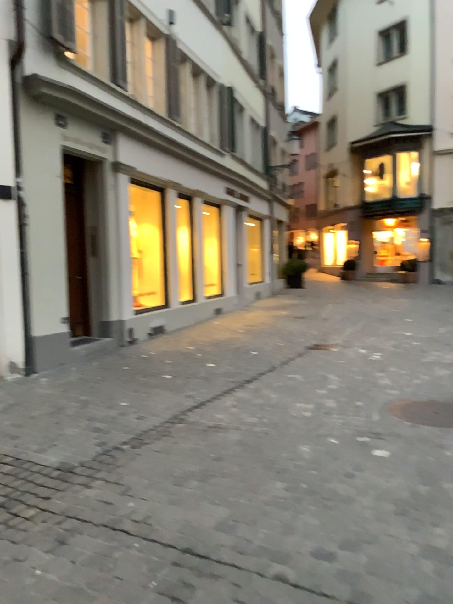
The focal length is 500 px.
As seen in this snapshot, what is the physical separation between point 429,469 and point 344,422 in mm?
889

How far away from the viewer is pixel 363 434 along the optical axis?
11.6ft

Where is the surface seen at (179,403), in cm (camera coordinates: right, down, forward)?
(-42, 98, 453)

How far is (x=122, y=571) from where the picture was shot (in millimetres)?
2076

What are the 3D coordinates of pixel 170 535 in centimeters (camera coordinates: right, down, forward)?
(-26, 113, 234)

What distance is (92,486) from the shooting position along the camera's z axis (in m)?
2.91

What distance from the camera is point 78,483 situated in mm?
2947

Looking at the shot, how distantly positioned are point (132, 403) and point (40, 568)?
245cm

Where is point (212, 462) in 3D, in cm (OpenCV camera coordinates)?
(-8, 106, 316)

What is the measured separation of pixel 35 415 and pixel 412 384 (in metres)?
3.42

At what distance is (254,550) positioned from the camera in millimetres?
2207

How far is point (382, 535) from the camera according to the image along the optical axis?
89.9 inches

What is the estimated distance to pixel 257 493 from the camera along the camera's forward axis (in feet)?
8.91

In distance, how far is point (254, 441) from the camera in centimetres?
349

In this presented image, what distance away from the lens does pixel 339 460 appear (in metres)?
3.11
